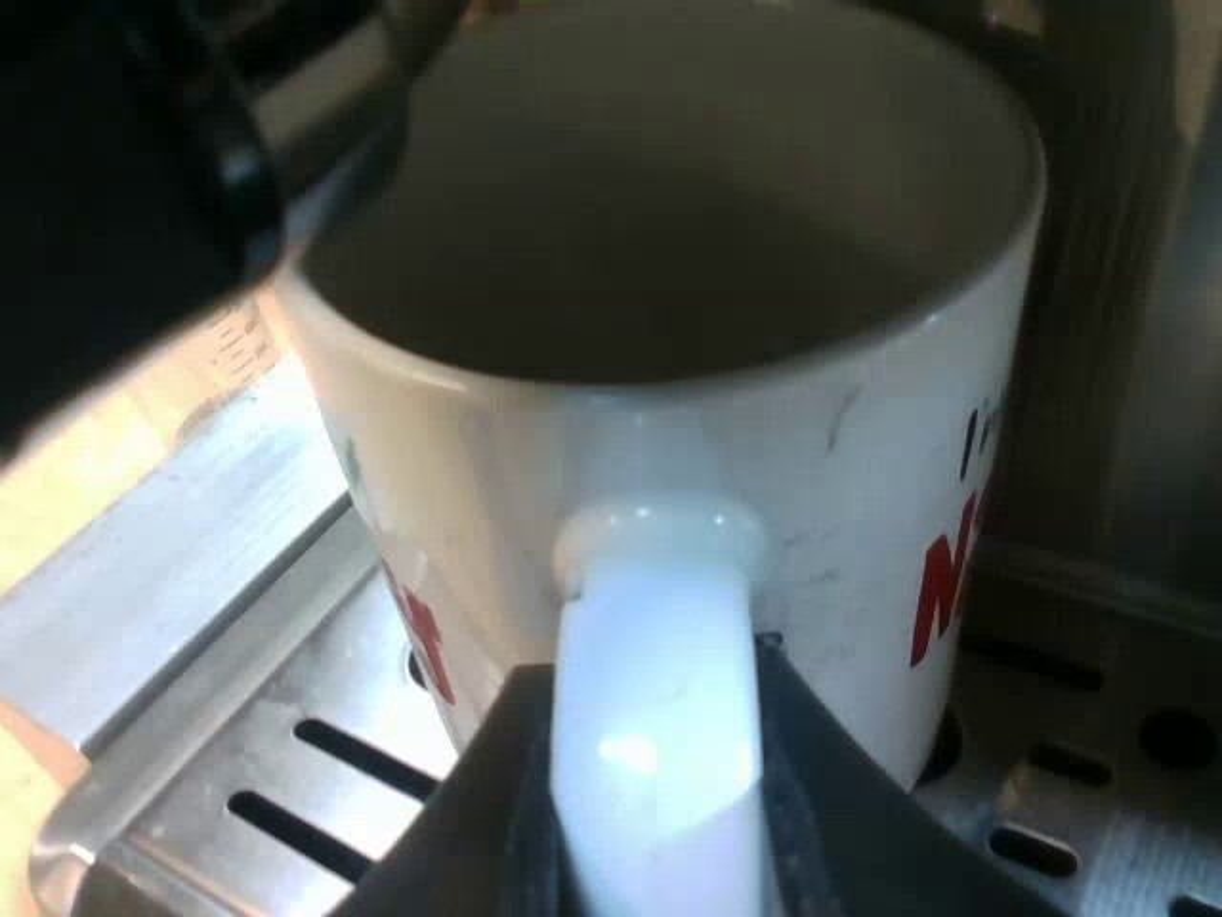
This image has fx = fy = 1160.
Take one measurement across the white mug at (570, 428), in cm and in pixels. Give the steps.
Real span ≈ 7.4 cm
Endpoints: (312, 378), (979, 509)
Apparent span = √((979 - 312)² + (509 - 378)²) = 680 px
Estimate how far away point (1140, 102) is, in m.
0.14
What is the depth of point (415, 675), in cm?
20.0
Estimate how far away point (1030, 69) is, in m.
0.14
